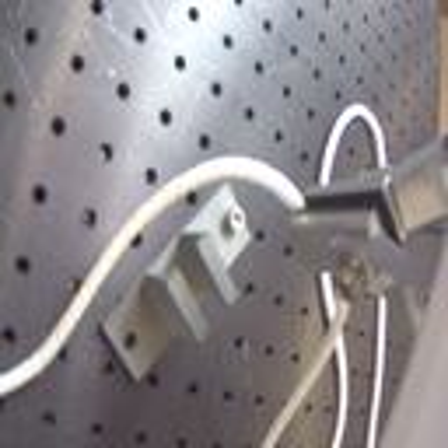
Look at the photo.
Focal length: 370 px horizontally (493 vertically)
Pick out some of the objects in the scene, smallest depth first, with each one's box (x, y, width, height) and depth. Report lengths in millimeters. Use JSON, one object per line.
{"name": "gray metal bracket", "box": [102, 186, 150, 196], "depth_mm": 168}
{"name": "white cable", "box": [318, 105, 70, 343], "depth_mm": 263}

